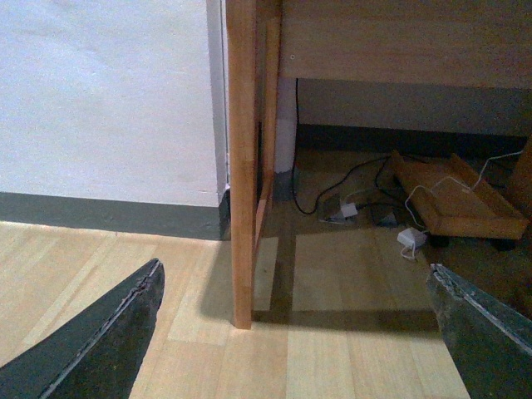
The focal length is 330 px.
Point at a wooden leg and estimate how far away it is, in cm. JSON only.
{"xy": [237, 29], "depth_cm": 40.2}
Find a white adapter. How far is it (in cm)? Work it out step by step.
Position in the image: (411, 237)
Endpoints: (397, 238), (426, 238)
Apparent size = 426 - 397 = 29 px
Real size ≈ 7.7 cm
Depth = focal length × real size / apparent size = 330 × 7.7 / 29 = 87.6 cm
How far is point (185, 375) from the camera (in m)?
0.60
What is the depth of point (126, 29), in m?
0.70
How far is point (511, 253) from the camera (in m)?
0.91
